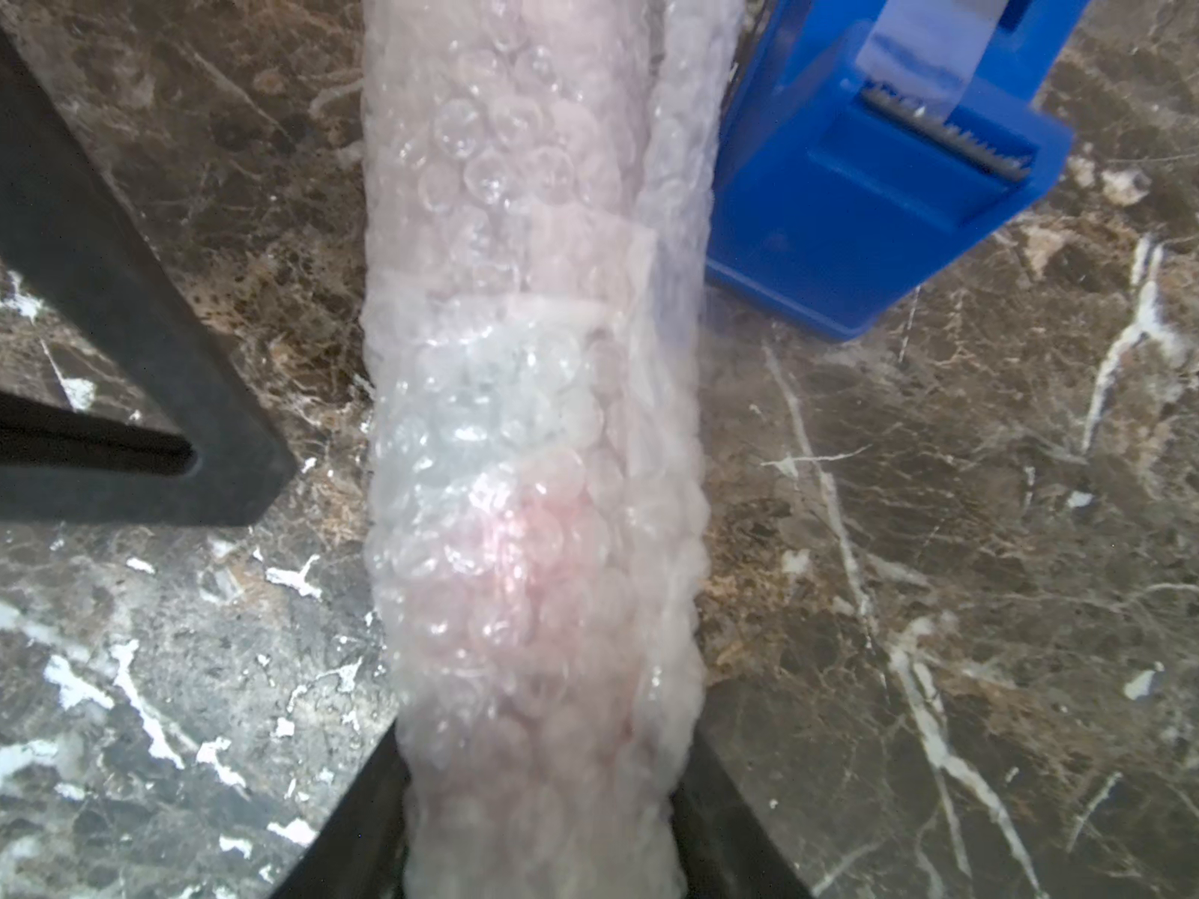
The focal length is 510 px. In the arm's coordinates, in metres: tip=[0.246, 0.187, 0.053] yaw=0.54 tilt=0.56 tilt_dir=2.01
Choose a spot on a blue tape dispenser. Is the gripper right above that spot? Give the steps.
Blue tape dispenser: pixel (886, 141)
Going straight down, the gripper lands at: (534, 658)
Offset right in the picture ≈ 0.060 m
Offset up in the picture ≈ 0.103 m
Picture right, in the arm's axes = (cos(yaw), sin(yaw)) = (cos(0.54), sin(0.54)) = (0.858, 0.514)
Picture up, in the arm's axes = (-sin(yaw), cos(yaw)) = (-0.514, 0.858)
Move = offset right × picture right + offset up × picture up = 0.060 × (0.858, 0.514) + 0.103 × (-0.514, 0.858) = (-0.001, 0.119) m
Target = tip + move = (0.246, 0.187) + (-0.001, 0.119) = (0.245, 0.306) m
Length of the move = √((-0.001)² + 0.119²) = 0.119 m
Lined up (within 0.02 m)? 0.119 ≥ 0.02, so no
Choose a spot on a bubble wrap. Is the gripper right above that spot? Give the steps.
Bubble wrap: pixel (541, 110)
Going straight down, the gripper lands at: (534, 658)
Offset right in the picture ≈ -0.002 m
Offset up in the picture ≈ 0.105 m
Picture right, in the arm's axes = (cos(yaw), sin(yaw)) = (cos(0.54), sin(0.54)) = (0.858, 0.514)
Picture up, in the arm's axes = (-sin(yaw), cos(yaw)) = (-0.514, 0.858)
Move = offset right × picture right + offset up × picture up = -0.002 × (0.858, 0.514) + 0.105 × (-0.514, 0.858) = (-0.056, 0.089) m
Target = tip + move = (0.246, 0.187) + (-0.056, 0.089) = (0.190, 0.276) m
Length of the move = √((-0.056)² + 0.089²) = 0.105 m
Lined up (within 0.02 m)? 0.105 ≥ 0.02, so no
